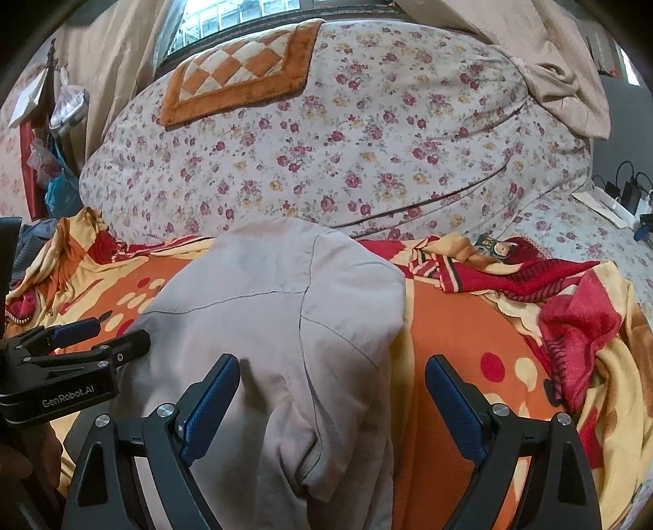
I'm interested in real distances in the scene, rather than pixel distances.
> Length of the straight line joining the spot at pixel column 539, row 279 and the spot at pixel column 348, row 291? Roughly is fine.
roughly 0.28 m
> Compute the norm of the vector from the spot at pixel column 352, row 78 to the spot at pixel column 248, row 449. Roughly is fine.
roughly 0.57 m
> Can you tell how far the spot at pixel column 539, row 279 is from the camera? Roughly is fine.
roughly 0.24 m
> Which of these two is further from the camera: the spot at pixel column 348, row 291, the spot at pixel column 248, row 449?
the spot at pixel column 348, row 291
> Is the camera more than 0.6 m away from the spot at pixel column 352, row 78?
no
> Give me the direct distance from the spot at pixel column 198, row 104 to the spot at pixel column 288, row 464. Roughly is fine.
roughly 0.66 m
